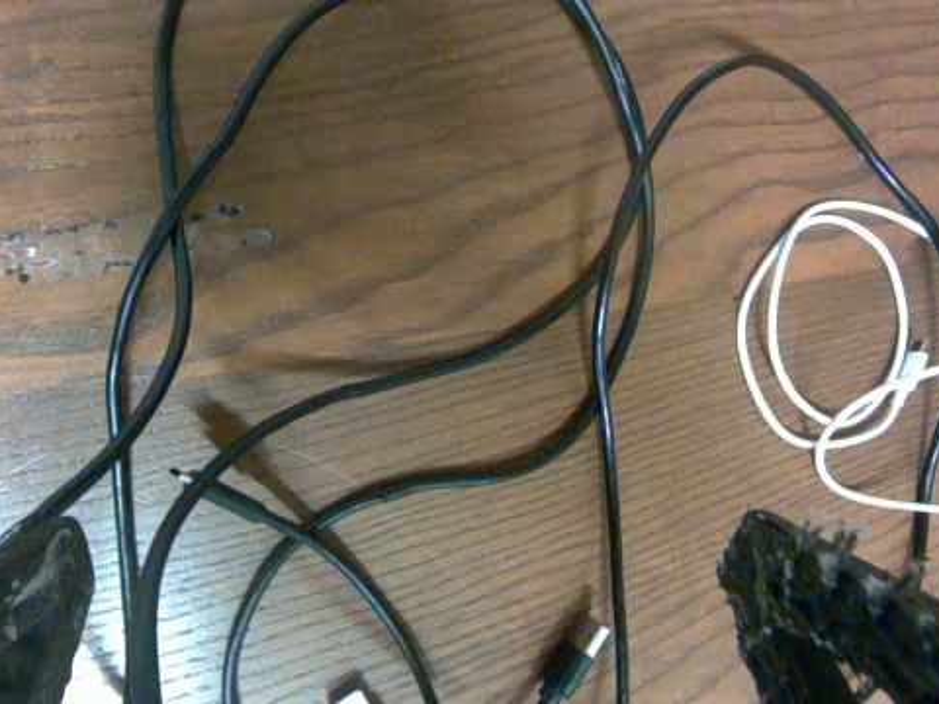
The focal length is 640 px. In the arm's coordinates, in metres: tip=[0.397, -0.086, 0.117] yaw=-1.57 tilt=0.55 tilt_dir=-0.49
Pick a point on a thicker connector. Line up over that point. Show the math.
Thicker connector: at (570, 661)
Spot straight below the gripper: (295, 470)
Gap right in the image ~ 0.102 m
Gap up in the image ~ -0.074 m
Image right, in the arm's axes = (cos(yaw), sin(yaw)) = (cos(-1.57), sin(-1.57)) = (0.001, -1.000)
Image up, in the arm's axes = (-sin(yaw), cos(yaw)) = (1.000, 0.001)
Move = gap right * image right + gap up * image up = 0.102 * (0.001, -1.000) + (-0.074) * (1.000, 0.001) = (-0.074, -0.102) m
New position = tip + move = (0.397, -0.086) + (-0.074, -0.102) = (0.323, -0.188) m
Length of the move = sqrt((-0.074)**2 + (-0.102)**2) = 0.126 m
Lined up before the move (within 0.02 m)? 0.126 >= 0.02, so no
